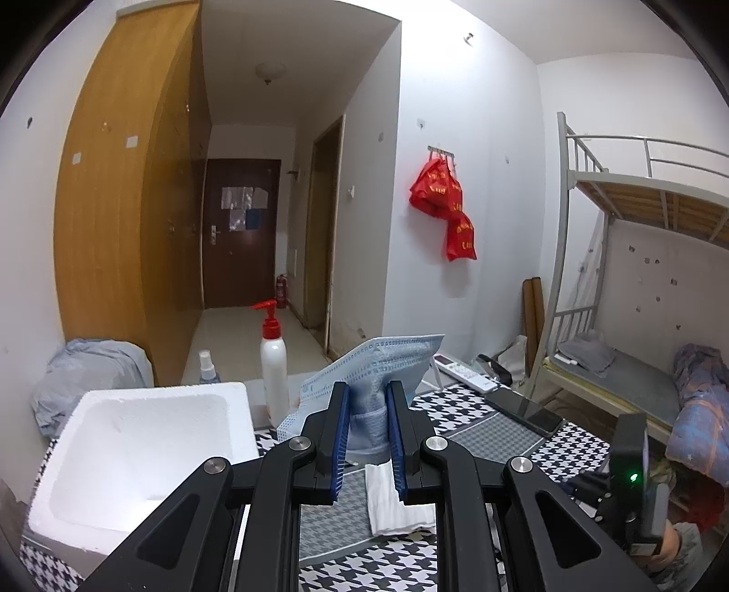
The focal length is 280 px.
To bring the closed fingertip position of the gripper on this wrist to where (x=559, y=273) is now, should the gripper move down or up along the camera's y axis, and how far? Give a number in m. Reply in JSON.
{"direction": "up", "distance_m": 0.257}

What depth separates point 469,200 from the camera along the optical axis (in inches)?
63.25

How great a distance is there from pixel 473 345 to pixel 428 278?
723 millimetres

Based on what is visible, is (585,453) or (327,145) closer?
(585,453)

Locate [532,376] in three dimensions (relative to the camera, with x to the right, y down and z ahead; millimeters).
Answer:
(945, 339, 1375)

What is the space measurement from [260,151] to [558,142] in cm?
357.4

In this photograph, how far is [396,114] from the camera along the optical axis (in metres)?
1.252

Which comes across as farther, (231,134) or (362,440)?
(231,134)

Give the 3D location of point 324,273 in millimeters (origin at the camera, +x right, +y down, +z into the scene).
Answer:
(-438, -459, 2893)

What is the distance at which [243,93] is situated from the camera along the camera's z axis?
203.5 centimetres

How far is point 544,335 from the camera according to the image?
1.315 meters

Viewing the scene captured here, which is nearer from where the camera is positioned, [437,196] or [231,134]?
[437,196]

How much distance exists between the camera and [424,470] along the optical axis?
6.9 centimetres

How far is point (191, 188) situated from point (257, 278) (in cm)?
169.2

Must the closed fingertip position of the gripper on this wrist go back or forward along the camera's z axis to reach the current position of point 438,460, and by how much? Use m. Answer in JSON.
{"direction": "back", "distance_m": 0.062}

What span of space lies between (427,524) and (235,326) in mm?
3130

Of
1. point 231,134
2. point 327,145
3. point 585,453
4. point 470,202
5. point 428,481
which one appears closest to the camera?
point 428,481

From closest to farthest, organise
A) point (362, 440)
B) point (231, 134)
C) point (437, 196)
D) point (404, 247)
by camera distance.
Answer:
1. point (362, 440)
2. point (437, 196)
3. point (404, 247)
4. point (231, 134)

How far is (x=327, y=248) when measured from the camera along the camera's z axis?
281.9 centimetres

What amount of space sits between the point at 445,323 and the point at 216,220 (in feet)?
10.425

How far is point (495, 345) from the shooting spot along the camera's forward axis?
2150mm

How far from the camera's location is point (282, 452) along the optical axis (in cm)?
6.9

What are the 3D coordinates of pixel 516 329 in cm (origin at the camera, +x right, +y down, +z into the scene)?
(133.1, 10.8, 224.2)

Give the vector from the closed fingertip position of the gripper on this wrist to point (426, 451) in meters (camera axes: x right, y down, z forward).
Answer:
(0.017, 0.003, -0.059)

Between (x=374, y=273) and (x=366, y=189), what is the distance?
0.545 meters

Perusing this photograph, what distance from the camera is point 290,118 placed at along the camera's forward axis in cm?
290.1

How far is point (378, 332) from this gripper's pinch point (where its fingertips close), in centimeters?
149.3
